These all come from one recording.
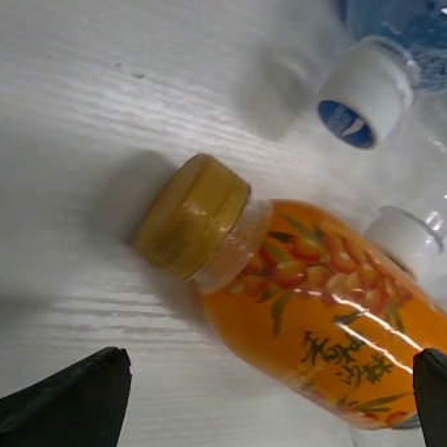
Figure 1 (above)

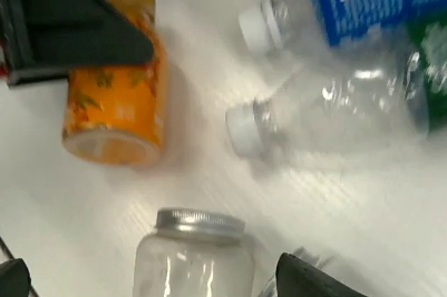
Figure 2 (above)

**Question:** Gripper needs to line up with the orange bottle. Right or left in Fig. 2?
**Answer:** Left

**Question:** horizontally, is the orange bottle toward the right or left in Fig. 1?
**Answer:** Right

